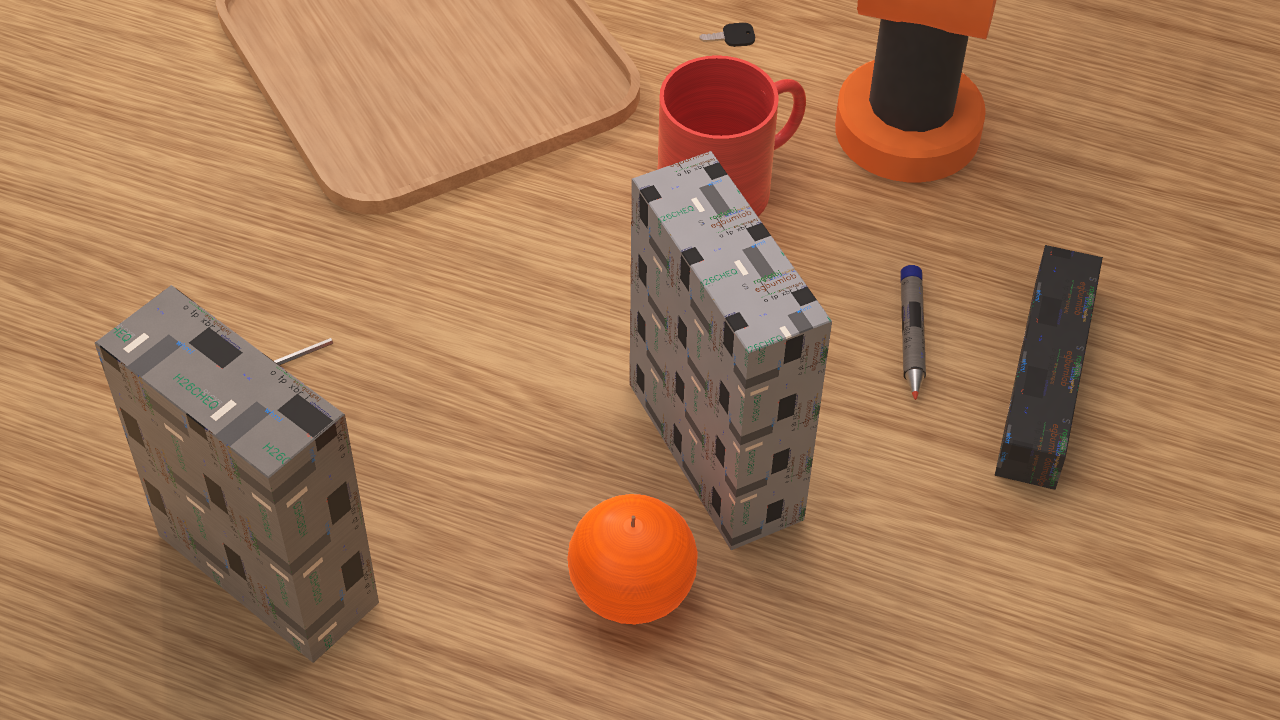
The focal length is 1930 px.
Looking at the key @ (x=733, y=35) and the marker @ (x=913, y=327), what sits nearer the lens is the marker.
Of the pair the box @ (x=243, y=470) and the surface at (x=1266, y=173), the one farther out is the surface at (x=1266, y=173).
Measured in 3D, the distance from the surface at (x=287, y=595) to the marker @ (x=913, y=327) is forty-nine centimetres.
The surface at (x=879, y=554) has a depth from the camera of one hundred thirty centimetres.
